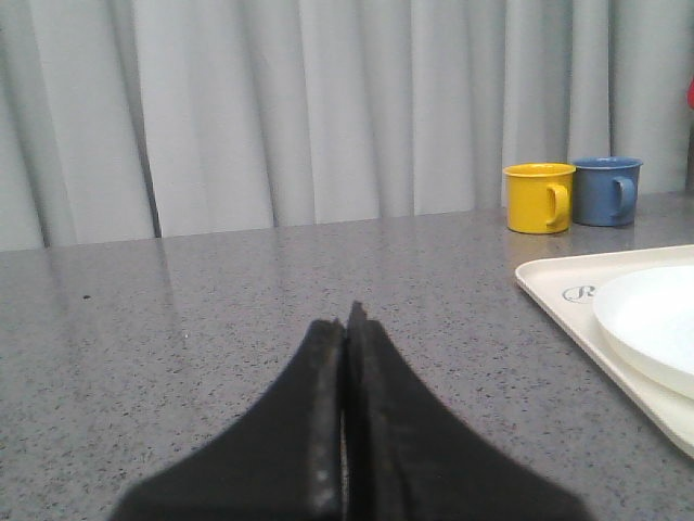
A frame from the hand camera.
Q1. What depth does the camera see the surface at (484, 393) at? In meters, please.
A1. About 0.302 meters.

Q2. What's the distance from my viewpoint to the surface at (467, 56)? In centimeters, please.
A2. 67.7 centimeters, roughly.

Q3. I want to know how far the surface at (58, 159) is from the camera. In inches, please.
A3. 26.9 inches or so.

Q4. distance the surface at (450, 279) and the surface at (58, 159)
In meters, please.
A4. Close to 0.524 meters.

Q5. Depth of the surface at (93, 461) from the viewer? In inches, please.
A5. It's 10.8 inches away.

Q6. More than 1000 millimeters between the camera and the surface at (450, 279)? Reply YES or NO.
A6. NO

